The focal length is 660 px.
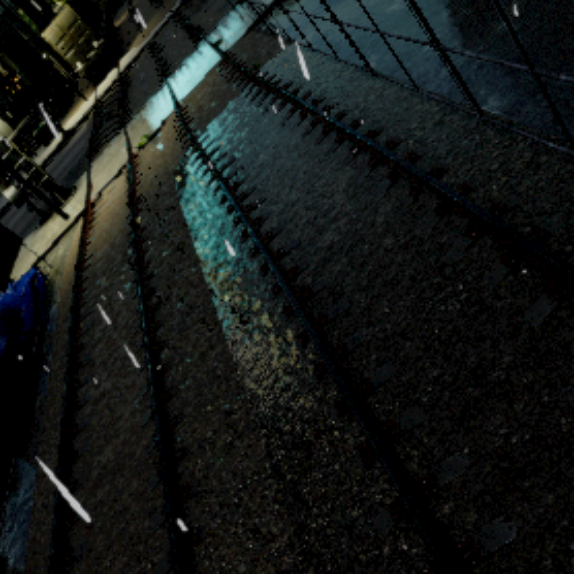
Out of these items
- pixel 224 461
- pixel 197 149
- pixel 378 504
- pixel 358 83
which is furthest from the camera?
pixel 197 149

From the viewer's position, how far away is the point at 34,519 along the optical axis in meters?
10.1

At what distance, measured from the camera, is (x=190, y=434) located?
26.8 feet

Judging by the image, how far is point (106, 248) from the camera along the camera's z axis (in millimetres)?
17565

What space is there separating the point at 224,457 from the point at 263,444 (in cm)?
55

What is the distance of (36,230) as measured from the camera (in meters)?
28.0

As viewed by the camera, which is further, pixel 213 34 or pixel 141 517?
pixel 213 34

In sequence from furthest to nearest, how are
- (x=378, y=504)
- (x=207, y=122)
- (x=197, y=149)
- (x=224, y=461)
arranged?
1. (x=207, y=122)
2. (x=197, y=149)
3. (x=224, y=461)
4. (x=378, y=504)

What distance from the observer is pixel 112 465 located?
9172 mm

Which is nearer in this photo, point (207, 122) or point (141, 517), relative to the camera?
point (141, 517)

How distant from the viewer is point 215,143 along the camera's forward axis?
16501 millimetres

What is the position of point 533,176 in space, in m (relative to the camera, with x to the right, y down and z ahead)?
(2.49, -1.05, 7.01)

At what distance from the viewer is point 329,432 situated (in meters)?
6.37

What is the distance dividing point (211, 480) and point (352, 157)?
536 cm

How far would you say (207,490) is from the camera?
7.10 meters

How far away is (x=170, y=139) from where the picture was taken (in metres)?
20.9

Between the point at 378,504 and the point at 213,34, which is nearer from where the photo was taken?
the point at 378,504

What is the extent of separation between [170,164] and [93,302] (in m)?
5.31

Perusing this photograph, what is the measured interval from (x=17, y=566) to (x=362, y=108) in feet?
29.6

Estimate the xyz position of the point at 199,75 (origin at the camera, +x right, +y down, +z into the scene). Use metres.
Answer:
(-2.85, -6.61, 23.58)

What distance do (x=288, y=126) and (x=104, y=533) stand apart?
8496 mm

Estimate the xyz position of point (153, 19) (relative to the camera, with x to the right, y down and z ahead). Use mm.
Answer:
(-8421, -16299, 46638)

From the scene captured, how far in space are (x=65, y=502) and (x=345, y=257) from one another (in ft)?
17.4
